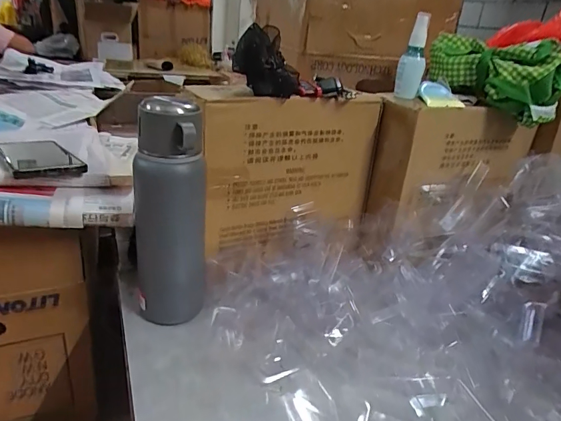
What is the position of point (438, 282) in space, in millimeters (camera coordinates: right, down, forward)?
(217, 98, 572)

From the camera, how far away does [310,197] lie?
655 millimetres

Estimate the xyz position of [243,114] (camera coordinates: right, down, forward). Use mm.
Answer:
(-50, -130, 563)

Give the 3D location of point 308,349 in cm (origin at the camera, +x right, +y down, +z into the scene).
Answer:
(3.4, 17.1, 51.1)

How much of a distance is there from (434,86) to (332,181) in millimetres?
231

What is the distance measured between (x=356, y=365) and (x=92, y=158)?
1.504 ft

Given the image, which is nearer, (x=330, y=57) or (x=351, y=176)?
(x=351, y=176)

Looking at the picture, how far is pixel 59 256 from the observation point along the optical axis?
60.8cm

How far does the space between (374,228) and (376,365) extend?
0.685 feet

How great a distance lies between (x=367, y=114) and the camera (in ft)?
2.064

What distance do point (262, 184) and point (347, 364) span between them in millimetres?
270

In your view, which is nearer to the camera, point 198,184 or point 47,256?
point 198,184

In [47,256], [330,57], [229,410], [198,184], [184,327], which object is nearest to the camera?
[229,410]

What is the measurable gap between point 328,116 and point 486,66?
269 millimetres

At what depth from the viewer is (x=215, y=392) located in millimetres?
454

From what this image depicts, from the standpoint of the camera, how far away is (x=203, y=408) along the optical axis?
17.13 inches

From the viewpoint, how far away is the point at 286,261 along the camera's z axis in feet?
2.225

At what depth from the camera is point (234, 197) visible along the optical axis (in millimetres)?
598

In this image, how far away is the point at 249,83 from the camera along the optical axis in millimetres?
609

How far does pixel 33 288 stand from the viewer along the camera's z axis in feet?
1.977

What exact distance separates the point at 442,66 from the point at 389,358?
0.485 meters

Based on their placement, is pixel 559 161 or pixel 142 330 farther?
pixel 559 161

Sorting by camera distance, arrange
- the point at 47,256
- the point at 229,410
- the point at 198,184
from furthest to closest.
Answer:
1. the point at 47,256
2. the point at 198,184
3. the point at 229,410
